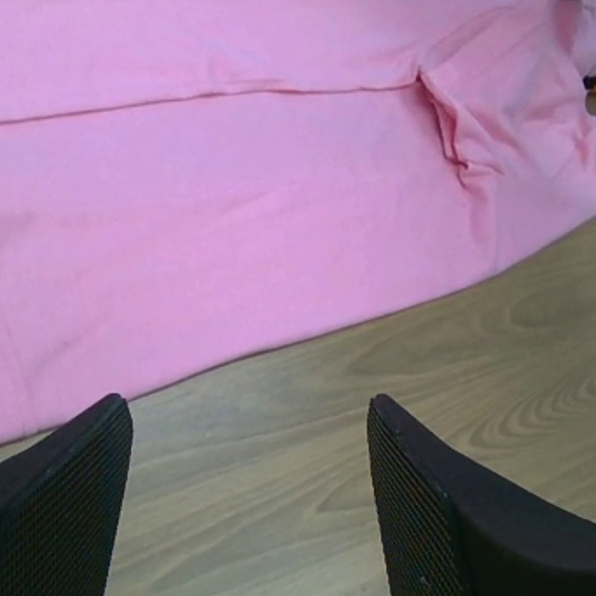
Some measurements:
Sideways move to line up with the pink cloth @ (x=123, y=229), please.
7.2 centimetres left.
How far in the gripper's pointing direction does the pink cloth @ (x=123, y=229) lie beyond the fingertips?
Roughly 18.0 centimetres.
